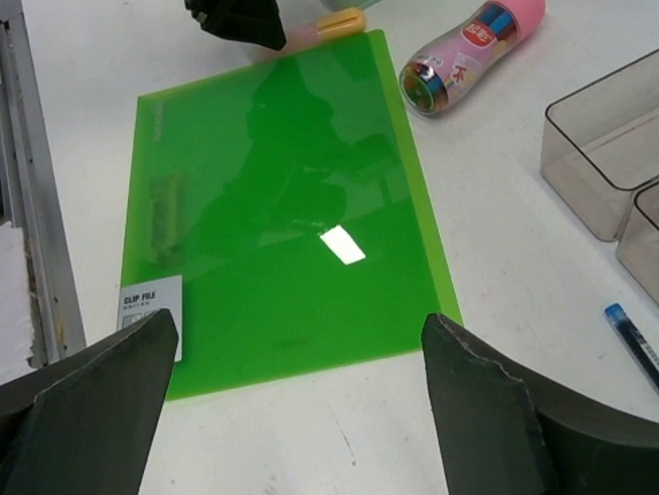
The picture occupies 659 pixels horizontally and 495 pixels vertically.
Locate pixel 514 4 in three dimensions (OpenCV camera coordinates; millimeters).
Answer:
(143, -188, 414)

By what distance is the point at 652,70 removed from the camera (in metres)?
0.349

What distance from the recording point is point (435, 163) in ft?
1.334

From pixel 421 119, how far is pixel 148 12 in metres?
0.387

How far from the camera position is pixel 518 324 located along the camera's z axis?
0.329 metres

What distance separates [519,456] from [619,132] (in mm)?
366

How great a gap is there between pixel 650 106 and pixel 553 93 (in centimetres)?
6.7

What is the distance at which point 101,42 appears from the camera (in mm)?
621

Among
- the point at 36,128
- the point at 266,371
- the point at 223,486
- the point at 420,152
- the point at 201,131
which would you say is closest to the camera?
the point at 223,486

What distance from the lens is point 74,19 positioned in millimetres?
665

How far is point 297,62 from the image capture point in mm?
504

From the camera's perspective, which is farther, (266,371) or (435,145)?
(435,145)

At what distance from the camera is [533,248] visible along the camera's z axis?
352mm

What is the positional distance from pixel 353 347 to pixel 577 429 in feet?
0.926

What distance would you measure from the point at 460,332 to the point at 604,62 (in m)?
0.376

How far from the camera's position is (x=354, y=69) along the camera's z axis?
0.480 metres

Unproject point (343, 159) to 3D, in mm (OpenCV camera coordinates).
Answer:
(11, -71, 431)

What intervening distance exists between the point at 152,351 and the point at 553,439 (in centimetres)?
9.5

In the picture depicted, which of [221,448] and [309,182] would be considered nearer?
[221,448]

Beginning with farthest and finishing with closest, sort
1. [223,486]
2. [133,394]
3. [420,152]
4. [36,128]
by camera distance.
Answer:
1. [36,128]
2. [420,152]
3. [223,486]
4. [133,394]

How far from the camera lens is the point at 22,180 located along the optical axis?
21.61 inches

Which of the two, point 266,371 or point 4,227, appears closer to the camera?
point 266,371

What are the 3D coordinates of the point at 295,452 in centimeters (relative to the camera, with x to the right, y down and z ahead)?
(-2.1, 12.8, 32.4)
